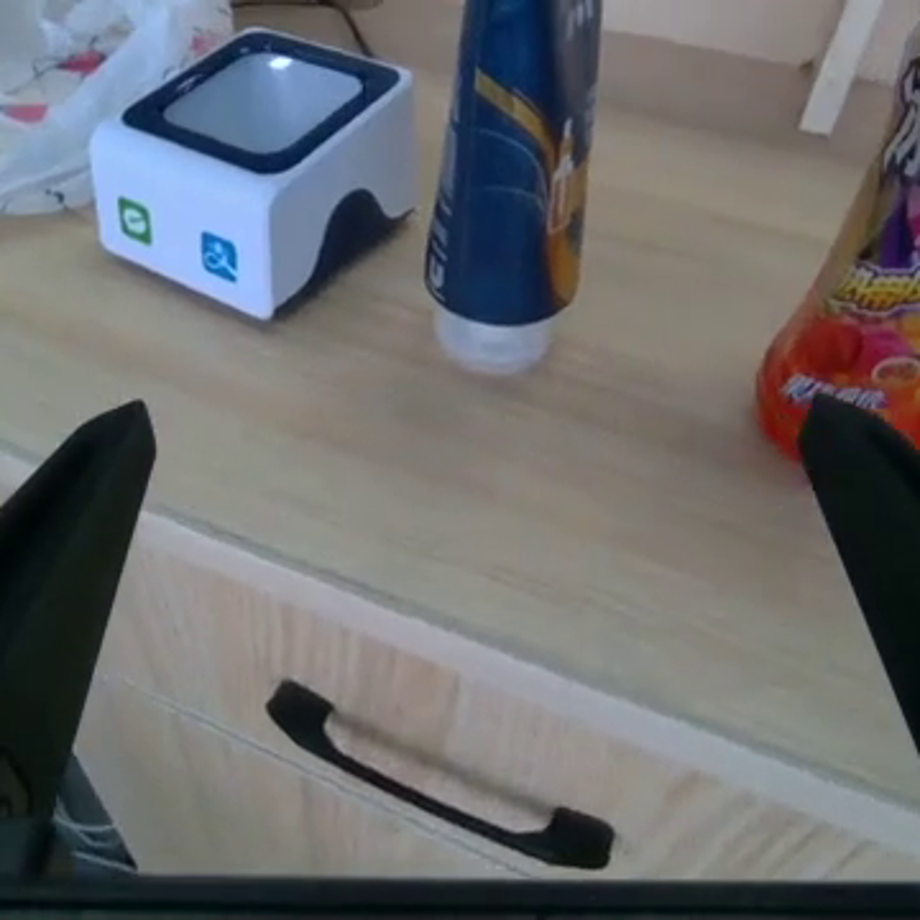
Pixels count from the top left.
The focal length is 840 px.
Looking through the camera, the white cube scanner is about 32cm away.
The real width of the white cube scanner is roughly 14cm.
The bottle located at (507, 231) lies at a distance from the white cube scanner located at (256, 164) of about 11cm.
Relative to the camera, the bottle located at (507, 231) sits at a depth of 27cm.
